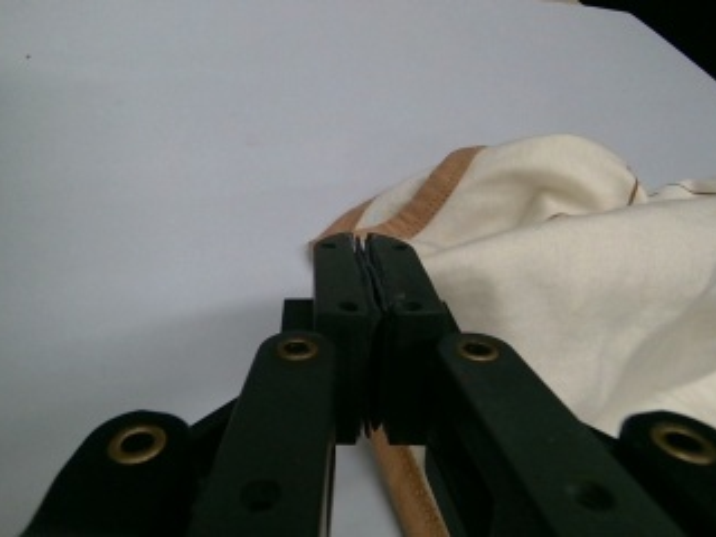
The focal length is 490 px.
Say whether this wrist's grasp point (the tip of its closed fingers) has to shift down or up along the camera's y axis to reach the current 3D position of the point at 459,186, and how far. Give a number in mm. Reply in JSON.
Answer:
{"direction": "up", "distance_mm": 40}

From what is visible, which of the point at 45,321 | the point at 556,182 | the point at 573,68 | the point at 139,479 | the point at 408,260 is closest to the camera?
the point at 139,479

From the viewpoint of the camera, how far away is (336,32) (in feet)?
1.01

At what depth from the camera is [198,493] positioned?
61 millimetres

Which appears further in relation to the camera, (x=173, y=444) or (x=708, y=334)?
(x=708, y=334)

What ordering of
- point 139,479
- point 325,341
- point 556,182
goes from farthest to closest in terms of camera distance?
point 556,182
point 325,341
point 139,479

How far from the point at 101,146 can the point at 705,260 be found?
0.24 meters

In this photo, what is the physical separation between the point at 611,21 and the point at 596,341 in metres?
0.40

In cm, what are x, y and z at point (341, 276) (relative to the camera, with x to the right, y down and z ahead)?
(-0.3, 0.2, 9.6)

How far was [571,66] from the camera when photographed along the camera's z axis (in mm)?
374

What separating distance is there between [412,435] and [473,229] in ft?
0.42

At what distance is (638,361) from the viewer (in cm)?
18.7

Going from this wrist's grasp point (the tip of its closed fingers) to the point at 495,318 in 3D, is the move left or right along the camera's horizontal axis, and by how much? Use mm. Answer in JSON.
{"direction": "right", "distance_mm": 41}

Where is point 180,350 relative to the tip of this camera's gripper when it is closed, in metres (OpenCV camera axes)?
(-0.063, 0.020, 0.048)

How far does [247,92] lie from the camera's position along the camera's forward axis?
0.25m

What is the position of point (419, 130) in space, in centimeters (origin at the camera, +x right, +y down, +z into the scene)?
(3.4, -7.6, 27.2)

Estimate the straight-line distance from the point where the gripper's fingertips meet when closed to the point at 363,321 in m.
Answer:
0.03

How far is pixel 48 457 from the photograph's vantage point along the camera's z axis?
0.434 ft

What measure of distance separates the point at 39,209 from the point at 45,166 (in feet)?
0.07

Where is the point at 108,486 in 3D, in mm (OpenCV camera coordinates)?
(-28, 24, 52)

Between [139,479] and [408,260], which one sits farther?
[408,260]

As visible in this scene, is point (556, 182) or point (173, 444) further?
point (556, 182)

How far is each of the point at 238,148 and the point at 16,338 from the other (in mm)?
122

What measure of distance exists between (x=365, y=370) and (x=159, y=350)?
0.10 metres

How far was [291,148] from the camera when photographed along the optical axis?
23.5 cm

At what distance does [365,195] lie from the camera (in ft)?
0.76

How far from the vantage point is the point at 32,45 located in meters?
0.23
